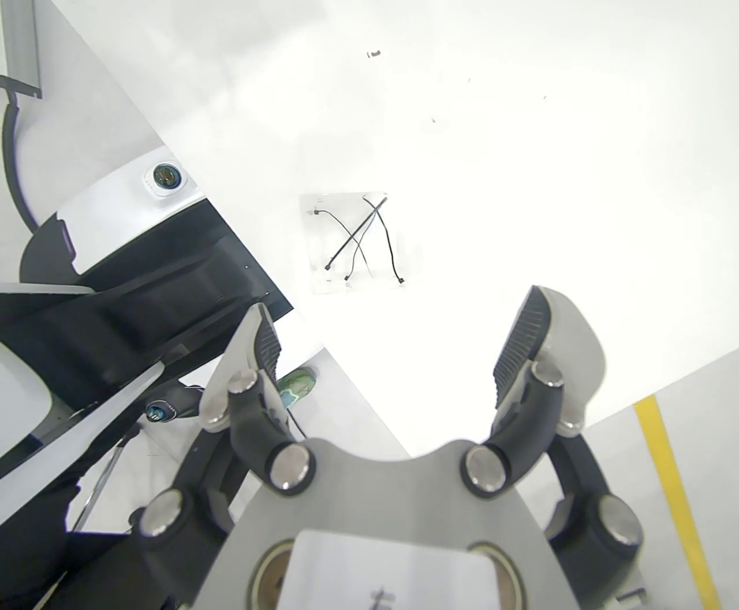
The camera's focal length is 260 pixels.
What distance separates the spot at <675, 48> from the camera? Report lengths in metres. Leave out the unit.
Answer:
0.245
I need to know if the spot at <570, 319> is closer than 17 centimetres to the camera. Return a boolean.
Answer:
true
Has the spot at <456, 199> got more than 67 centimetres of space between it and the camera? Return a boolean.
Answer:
false
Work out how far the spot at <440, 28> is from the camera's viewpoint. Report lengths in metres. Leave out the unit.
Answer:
0.234
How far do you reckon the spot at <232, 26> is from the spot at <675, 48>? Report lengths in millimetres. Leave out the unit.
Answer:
414
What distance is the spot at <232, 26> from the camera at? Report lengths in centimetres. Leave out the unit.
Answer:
22.5
